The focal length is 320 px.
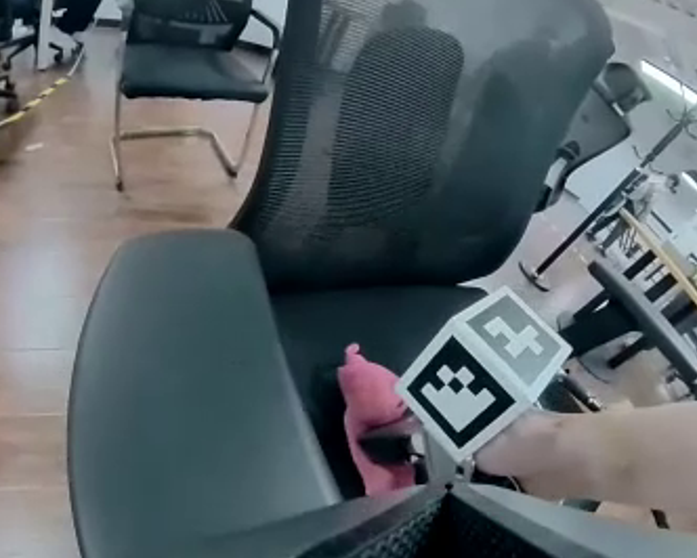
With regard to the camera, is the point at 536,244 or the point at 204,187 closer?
the point at 204,187

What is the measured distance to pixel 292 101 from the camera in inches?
11.00

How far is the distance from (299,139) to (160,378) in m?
0.253

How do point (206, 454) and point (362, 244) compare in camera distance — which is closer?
point (206, 454)

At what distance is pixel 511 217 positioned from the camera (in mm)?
458

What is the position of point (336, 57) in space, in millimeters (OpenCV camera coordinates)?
(-19, -200, 274)

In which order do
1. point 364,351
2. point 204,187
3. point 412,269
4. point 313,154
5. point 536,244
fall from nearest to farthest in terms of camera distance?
point 313,154
point 364,351
point 412,269
point 204,187
point 536,244

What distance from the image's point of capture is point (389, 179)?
0.365 metres

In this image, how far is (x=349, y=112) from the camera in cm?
30.5

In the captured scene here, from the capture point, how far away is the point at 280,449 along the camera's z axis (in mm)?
98

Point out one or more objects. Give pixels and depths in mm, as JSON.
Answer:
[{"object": "armrest", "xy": [175, 405], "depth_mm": 100}, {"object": "cloth", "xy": [370, 387], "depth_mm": 284}]

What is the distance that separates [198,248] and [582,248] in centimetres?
331.5

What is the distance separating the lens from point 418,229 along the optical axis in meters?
0.422

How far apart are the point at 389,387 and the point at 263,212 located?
0.209 meters

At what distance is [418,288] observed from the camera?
510 mm

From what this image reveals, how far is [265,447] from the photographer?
98 mm

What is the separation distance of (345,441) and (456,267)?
33.7 centimetres

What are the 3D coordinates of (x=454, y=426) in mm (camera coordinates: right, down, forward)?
(59, 85, 162)
